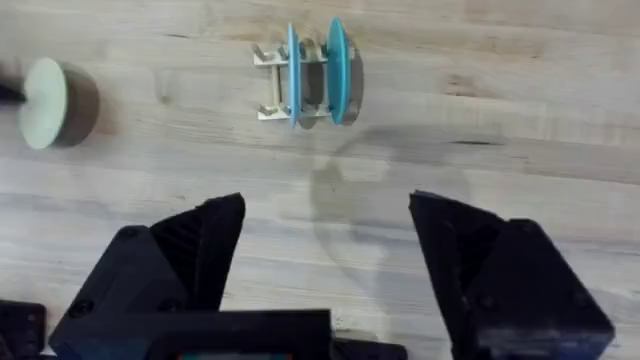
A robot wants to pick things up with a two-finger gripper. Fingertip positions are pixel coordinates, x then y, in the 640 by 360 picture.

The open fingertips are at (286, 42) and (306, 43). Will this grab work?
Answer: Yes

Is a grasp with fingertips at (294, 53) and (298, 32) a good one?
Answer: No

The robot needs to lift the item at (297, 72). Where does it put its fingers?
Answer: [[284, 79], [312, 79]]

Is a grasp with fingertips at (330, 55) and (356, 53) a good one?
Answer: Yes

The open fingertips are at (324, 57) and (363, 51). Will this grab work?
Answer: Yes

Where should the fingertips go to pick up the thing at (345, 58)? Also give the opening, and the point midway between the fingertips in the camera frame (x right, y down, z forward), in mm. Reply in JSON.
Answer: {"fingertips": [[330, 70], [359, 69]], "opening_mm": 30, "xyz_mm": [21, -110, 382]}

